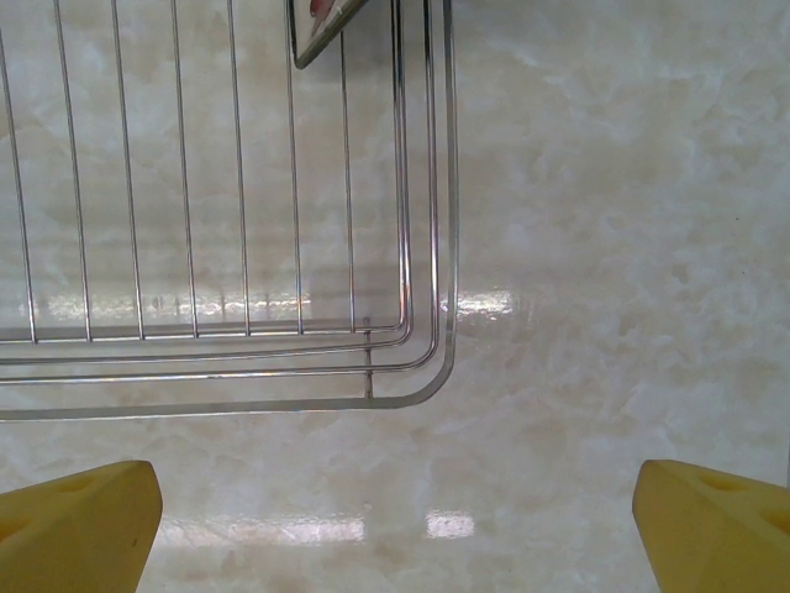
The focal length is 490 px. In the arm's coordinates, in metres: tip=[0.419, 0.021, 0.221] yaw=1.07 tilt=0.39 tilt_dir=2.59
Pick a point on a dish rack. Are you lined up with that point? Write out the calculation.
Dish rack: pixel (220, 213)
Going straight down, the gripper lands at: (387, 339)
Offset right in the image: about -0.100 m
Offset up in the image: about 0.077 m
Image right, in the arm's axes = (cos(yaw), sin(yaw)) = (cos(1.07), sin(1.07)) = (0.480, 0.877)
Image up, in the arm's axes = (-sin(yaw), cos(yaw)) = (-0.877, 0.480)
Move = offset right * image right + offset up * image up = -0.100 * (0.480, 0.877) + 0.077 * (-0.877, 0.480) = (-0.116, -0.051) m
Target = tip + move = (0.419, 0.021) + (-0.116, -0.051) = (0.303, -0.030) m
Length of the move = sqrt((-0.116)^2 + (-0.051)^2) = 0.127 m
Lined up (within 0.02 m)? 0.127 >= 0.02, so no
